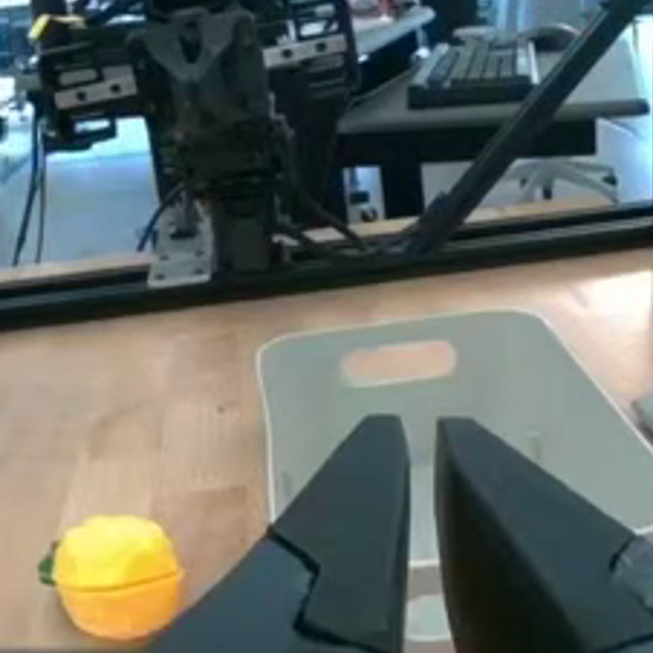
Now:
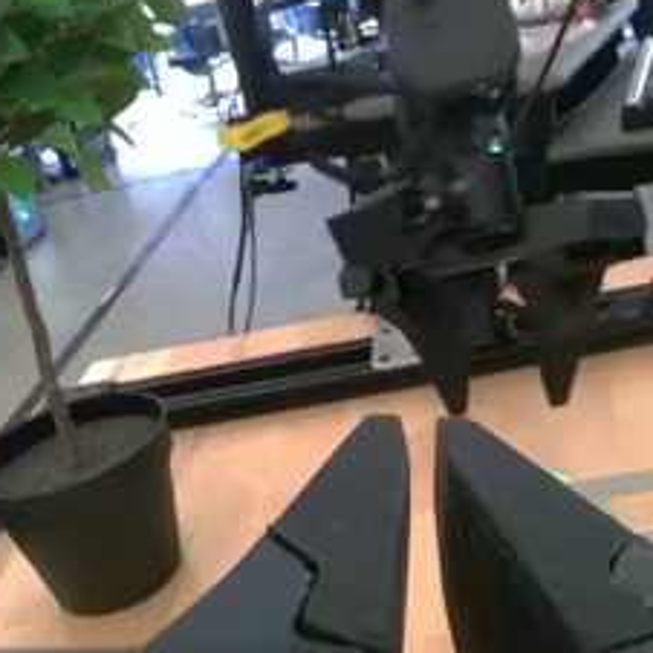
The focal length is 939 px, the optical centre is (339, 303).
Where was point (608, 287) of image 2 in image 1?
[381, 231]
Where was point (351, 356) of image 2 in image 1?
[126, 277]
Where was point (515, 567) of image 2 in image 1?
on the gripper
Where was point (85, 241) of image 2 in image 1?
out of view
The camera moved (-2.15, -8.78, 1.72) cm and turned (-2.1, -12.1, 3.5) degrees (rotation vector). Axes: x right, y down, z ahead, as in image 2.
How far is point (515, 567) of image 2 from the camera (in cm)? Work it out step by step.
In image 1: it moves with the camera, so can't triangulate
Estimated depth ~ 7.3 cm
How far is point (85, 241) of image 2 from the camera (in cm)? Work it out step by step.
In image 1: out of view, so can't triangulate
Estimated depth ~ 486.4 cm
